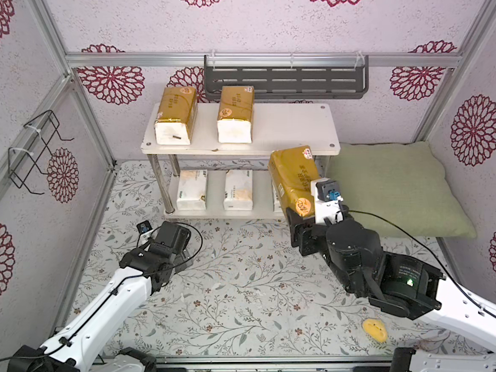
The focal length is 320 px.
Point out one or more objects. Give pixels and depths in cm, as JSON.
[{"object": "yellow sponge", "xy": [378, 330], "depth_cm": 81.7}]
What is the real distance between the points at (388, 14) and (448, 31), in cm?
19.7
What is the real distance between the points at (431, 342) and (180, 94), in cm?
91.0
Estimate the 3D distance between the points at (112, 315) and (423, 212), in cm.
87.6
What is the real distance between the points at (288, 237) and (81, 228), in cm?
71.5
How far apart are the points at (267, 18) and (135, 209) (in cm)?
73.8
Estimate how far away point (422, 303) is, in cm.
42.5
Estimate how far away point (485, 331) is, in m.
0.414
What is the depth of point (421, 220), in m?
0.936
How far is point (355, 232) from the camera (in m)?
0.445
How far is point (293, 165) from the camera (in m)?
0.630
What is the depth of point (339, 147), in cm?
78.8
